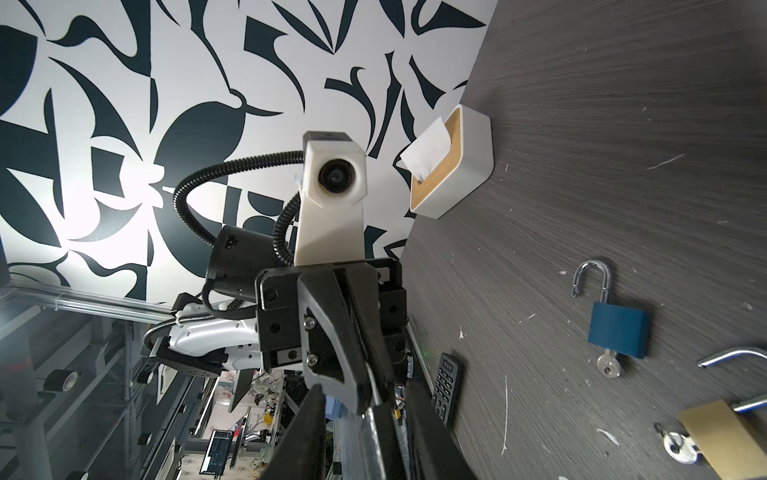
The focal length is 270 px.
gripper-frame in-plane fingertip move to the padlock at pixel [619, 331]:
20.4 cm right, 6.7 cm down
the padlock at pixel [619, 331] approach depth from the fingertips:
9.8 cm
